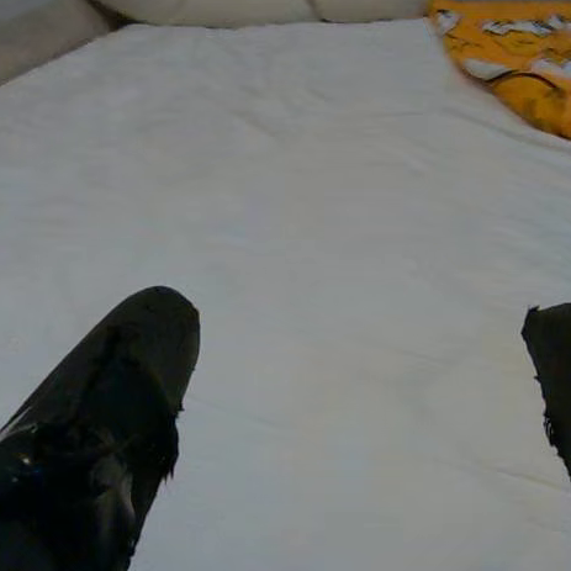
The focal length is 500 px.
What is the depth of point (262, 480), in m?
0.257
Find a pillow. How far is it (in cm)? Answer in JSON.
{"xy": [202, 3], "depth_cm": 101.1}
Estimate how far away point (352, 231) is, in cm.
42.9
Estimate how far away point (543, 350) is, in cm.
9.8
